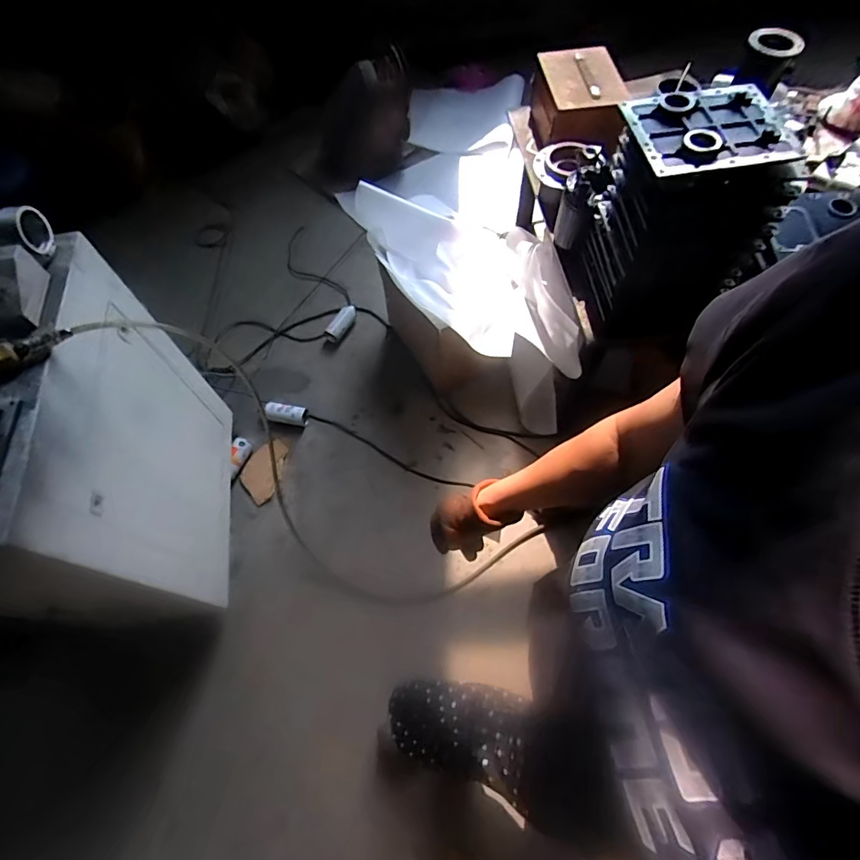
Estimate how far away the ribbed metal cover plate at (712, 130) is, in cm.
82.0
